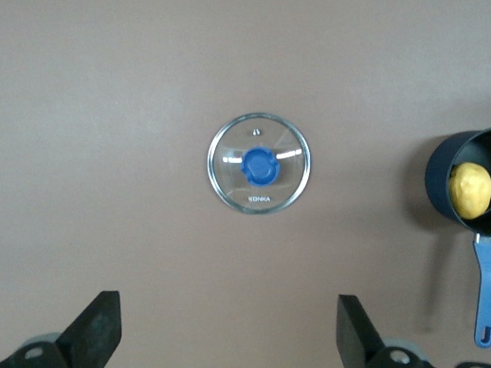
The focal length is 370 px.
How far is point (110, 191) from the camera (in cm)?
63.1
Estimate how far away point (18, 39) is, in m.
0.603
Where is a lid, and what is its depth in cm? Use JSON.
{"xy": [259, 157], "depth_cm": 56.6}
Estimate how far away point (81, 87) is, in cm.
61.3
